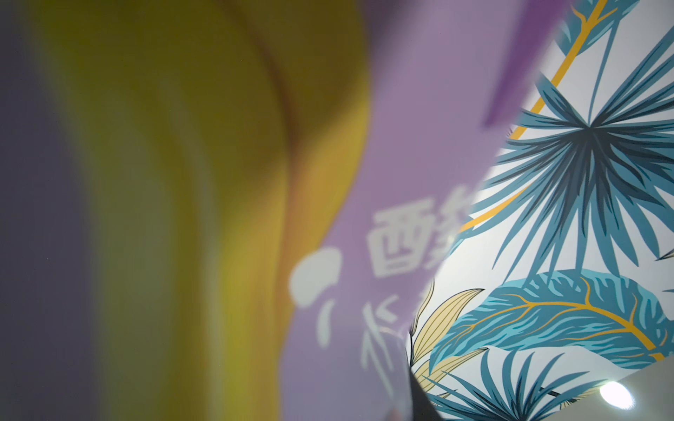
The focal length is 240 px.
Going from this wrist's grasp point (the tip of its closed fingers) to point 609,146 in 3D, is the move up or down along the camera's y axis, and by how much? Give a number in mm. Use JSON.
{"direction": "up", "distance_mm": 155}

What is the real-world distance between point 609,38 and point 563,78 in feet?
0.25

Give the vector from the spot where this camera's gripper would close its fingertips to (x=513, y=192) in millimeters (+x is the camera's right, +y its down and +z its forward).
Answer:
(369, -79, 385)

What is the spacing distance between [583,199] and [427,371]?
0.52 m

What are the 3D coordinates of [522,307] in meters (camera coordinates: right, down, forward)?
(0.438, 0.216, 0.542)

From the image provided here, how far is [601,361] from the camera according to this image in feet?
1.80

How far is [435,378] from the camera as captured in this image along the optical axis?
636mm

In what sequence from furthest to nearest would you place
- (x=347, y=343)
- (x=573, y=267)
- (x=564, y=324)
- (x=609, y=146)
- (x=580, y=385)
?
(x=580, y=385), (x=564, y=324), (x=573, y=267), (x=609, y=146), (x=347, y=343)

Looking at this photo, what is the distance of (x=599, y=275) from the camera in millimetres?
495

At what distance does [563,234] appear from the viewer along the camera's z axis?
48.6 cm

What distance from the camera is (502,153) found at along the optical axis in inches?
18.28

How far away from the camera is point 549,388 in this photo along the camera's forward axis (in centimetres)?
58.8

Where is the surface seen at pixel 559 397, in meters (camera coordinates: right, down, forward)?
(0.570, 0.445, 0.591)

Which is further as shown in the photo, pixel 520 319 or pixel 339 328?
pixel 520 319

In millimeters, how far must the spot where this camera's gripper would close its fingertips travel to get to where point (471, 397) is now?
780

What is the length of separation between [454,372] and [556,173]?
507mm

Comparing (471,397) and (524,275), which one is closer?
(524,275)

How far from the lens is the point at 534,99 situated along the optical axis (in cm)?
43.2

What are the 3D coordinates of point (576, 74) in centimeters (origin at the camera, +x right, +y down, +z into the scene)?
(42.8, -21.6, 41.2)

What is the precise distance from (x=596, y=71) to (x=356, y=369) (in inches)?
24.50

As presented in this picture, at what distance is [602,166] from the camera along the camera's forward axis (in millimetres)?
443

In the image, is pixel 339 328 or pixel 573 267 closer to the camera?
pixel 339 328

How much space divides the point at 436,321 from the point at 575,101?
0.50 metres

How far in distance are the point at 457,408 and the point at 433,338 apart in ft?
0.74

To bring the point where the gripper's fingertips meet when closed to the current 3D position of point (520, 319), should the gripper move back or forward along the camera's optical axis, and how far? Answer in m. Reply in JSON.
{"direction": "forward", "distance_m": 0.455}

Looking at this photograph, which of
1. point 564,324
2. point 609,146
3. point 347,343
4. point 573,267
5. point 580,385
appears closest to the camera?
point 347,343

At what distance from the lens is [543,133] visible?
1.457 feet
